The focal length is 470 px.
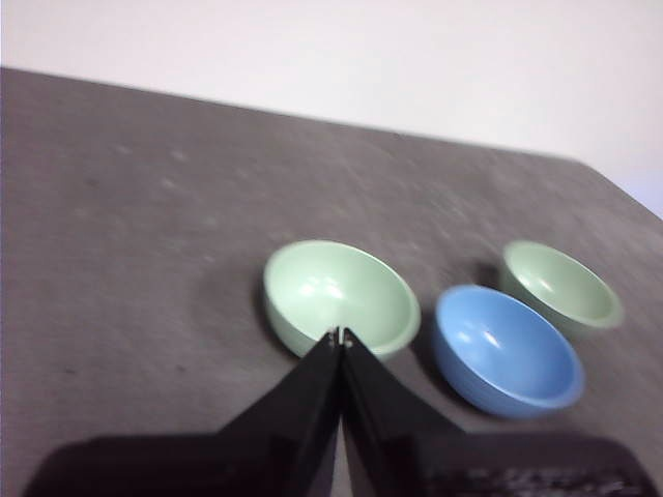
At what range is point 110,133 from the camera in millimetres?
595

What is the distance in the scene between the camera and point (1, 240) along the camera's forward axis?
15.95 inches

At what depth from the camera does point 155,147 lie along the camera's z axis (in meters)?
0.60

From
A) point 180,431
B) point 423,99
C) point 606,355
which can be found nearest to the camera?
point 180,431

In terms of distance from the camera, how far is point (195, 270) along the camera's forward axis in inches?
17.74

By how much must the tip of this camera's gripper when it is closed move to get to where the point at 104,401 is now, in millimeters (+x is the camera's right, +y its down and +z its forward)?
(-161, 77, 191)

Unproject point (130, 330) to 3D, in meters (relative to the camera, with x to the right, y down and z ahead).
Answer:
(-0.165, 0.065, 0.374)

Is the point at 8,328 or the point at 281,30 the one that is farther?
the point at 281,30

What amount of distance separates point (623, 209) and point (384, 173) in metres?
0.57

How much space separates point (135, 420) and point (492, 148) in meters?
0.93

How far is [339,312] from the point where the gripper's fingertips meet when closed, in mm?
325

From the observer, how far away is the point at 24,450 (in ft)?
0.93

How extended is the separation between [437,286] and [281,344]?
0.749ft

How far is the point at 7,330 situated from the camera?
0.34 m

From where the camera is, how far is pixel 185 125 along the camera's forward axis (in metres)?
0.68

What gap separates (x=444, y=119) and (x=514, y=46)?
180mm

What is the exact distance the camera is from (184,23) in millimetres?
693

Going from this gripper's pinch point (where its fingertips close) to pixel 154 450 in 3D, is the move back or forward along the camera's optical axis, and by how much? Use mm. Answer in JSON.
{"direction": "back", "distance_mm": 78}

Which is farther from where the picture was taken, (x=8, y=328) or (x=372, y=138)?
(x=372, y=138)

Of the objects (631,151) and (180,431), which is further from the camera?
(631,151)

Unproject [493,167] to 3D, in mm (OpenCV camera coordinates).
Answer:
(310, -165, 947)

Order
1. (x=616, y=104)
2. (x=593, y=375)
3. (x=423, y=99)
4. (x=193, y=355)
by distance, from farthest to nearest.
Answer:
(x=616, y=104), (x=423, y=99), (x=593, y=375), (x=193, y=355)

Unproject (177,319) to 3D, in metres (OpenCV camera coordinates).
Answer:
(-0.136, 0.059, 0.398)

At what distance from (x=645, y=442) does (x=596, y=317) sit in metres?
0.14

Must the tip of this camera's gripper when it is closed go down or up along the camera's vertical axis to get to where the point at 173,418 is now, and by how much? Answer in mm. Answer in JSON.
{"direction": "down", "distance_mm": 91}

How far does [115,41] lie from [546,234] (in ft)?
2.37

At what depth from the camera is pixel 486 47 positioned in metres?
0.88
